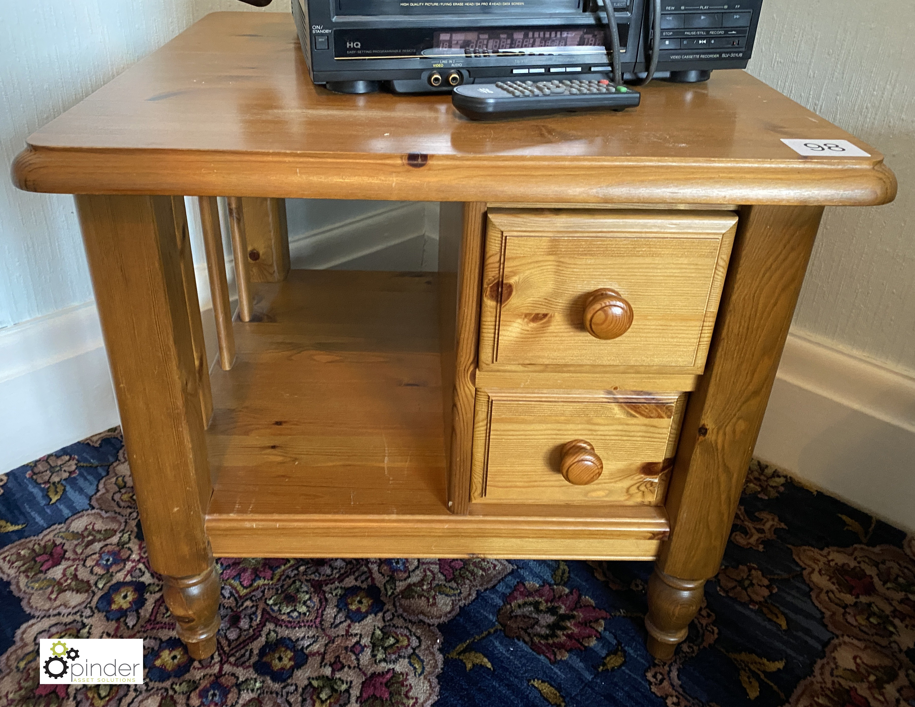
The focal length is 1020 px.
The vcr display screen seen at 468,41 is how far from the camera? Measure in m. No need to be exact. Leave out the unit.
0.92
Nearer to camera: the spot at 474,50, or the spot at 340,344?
spot at 474,50
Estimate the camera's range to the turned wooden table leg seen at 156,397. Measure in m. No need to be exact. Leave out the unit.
0.86
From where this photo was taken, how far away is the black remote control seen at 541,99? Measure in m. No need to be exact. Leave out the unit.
0.84
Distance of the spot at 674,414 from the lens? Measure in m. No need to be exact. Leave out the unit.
0.91
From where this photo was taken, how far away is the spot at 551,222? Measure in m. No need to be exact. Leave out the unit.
0.81
